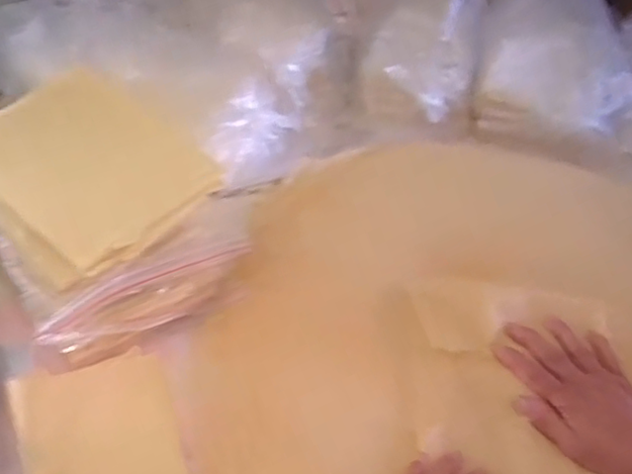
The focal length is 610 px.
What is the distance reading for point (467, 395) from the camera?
506 millimetres

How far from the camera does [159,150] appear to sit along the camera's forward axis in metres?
0.618

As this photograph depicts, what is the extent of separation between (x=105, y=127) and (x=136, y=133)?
2.7 cm

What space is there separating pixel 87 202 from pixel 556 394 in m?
0.444

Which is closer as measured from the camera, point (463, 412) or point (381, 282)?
point (463, 412)

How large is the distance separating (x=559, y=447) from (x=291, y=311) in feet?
0.833

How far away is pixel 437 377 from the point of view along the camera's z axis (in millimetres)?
510

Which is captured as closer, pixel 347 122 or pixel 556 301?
pixel 556 301

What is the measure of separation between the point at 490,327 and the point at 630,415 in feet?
0.458

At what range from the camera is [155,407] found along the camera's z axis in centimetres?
50.1

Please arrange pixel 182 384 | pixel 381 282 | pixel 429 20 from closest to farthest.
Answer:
1. pixel 182 384
2. pixel 381 282
3. pixel 429 20

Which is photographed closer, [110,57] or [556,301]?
[556,301]

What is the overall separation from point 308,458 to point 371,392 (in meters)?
0.075

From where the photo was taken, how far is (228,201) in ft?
2.255

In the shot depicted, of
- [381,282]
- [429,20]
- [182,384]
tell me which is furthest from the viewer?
[429,20]

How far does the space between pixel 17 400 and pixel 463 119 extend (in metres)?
0.586

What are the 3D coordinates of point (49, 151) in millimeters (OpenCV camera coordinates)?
(-237, -74, 571)

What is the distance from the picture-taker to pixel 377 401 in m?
0.487

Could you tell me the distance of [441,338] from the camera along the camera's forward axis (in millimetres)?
539

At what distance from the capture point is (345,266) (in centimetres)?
58.8

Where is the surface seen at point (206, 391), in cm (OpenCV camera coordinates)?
(-9.2, 13.1, 50.7)

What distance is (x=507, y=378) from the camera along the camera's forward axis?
0.520 m

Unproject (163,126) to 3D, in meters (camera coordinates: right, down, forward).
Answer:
(-0.150, -0.106, 0.630)
